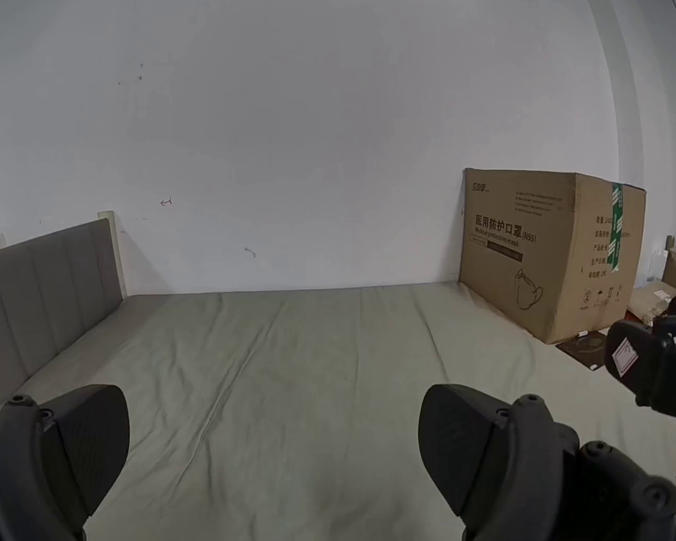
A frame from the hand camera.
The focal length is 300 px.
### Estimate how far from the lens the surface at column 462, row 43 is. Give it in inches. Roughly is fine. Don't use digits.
Forty inches.

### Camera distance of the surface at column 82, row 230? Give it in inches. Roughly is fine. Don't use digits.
Thirty inches.

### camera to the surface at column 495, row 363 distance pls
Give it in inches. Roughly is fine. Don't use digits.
Twenty-eight inches.

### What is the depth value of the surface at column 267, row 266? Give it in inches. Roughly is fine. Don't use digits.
Forty-six inches.

